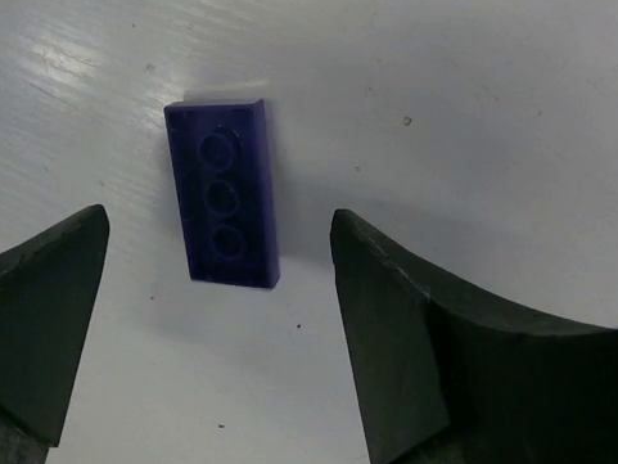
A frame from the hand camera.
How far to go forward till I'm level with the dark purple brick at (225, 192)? ~1.6 centimetres
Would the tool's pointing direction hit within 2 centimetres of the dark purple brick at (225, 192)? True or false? true
